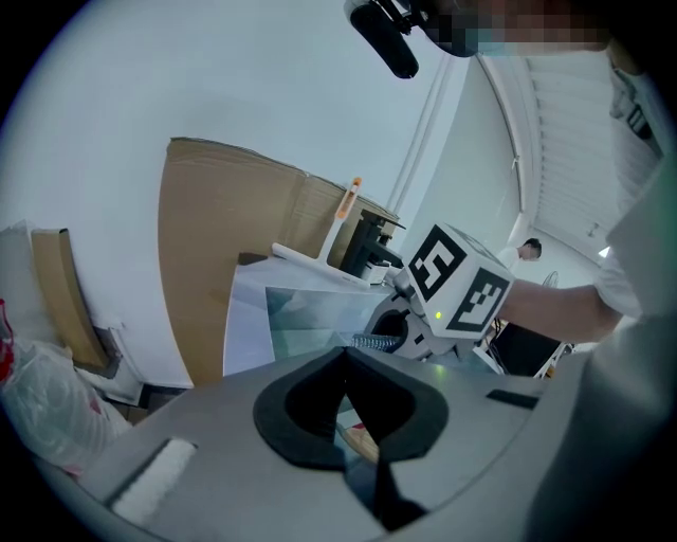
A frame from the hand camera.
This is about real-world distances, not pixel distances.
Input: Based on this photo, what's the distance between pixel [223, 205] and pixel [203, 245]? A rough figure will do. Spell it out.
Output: ten centimetres
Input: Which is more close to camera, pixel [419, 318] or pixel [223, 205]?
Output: pixel [419, 318]
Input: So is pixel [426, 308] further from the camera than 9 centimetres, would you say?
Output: yes
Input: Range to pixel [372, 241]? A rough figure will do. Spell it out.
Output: thirty-three centimetres
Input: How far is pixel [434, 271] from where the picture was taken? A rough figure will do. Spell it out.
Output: twelve centimetres
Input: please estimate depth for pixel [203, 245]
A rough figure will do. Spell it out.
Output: twenty-nine centimetres
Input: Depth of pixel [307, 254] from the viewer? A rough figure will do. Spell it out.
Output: forty-one centimetres
